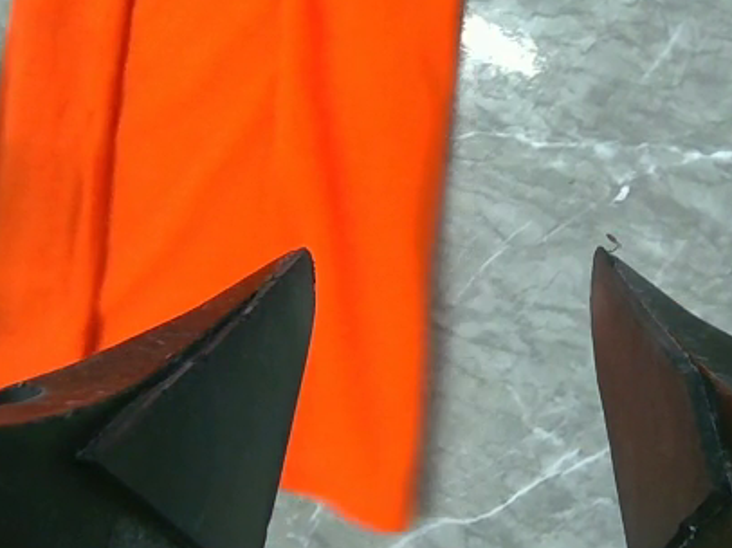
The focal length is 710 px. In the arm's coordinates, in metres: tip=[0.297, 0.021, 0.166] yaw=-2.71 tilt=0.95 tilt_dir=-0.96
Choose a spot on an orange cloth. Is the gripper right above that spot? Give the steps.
Orange cloth: at (229, 82)
Where the gripper would land: (556, 246)
Error right in the image ≈ -0.154 m
Error up in the image ≈ 0.076 m
Image right, in the arm's axes = (cos(yaw), sin(yaw)) = (cos(-2.71), sin(-2.71)) = (-0.908, -0.418)
Image up, in the arm's axes = (-sin(yaw), cos(yaw)) = (0.418, -0.908)
Move = error right × image right + error up × image up = -0.154 × (-0.908, -0.418) + 0.076 × (0.418, -0.908) = (0.172, -0.005) m
New position = tip + move = (0.297, 0.021) + (0.172, -0.005) = (0.469, 0.016) m
Length of the move = √(0.172² + (-0.005)²) = 0.172 m
Lined up (within 0.02 m)? 0.172 ≥ 0.02, so no
